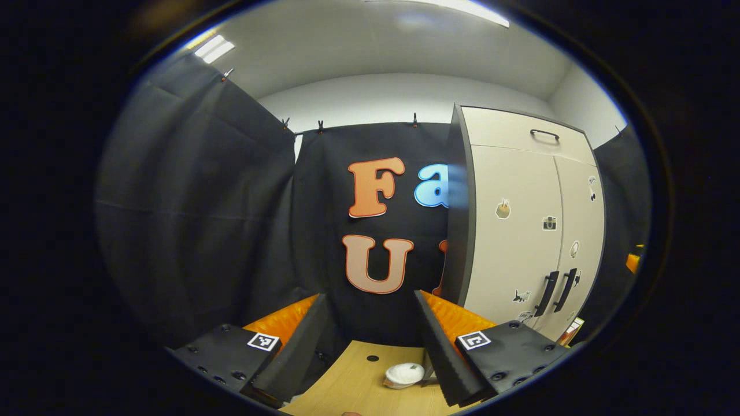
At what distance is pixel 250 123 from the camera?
2.036 ft

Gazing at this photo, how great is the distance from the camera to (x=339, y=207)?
34.72 inches

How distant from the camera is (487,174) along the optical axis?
0.38 meters

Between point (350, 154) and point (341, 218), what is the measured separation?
37.6cm

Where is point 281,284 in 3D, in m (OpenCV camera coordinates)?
(-0.419, 0.402, 0.741)

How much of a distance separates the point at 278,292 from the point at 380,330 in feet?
1.83

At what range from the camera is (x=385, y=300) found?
77.9cm

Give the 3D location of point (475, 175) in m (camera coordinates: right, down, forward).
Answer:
(0.254, -0.094, 0.385)

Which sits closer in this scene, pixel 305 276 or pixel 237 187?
pixel 237 187

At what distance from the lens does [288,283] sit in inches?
30.94

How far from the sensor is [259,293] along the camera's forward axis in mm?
609

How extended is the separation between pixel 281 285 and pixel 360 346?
55.9 centimetres

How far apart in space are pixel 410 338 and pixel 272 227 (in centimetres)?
95.5

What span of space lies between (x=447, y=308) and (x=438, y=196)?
0.74m

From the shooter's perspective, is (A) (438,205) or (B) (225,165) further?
(A) (438,205)

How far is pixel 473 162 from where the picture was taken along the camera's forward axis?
1.274 feet

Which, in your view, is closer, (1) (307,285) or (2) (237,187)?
(2) (237,187)

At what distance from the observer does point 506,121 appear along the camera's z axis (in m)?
0.36

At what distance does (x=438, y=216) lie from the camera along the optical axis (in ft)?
2.54

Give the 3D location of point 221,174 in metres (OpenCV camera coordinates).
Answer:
(-0.543, -0.146, 0.505)

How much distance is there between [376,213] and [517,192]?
23.42 inches
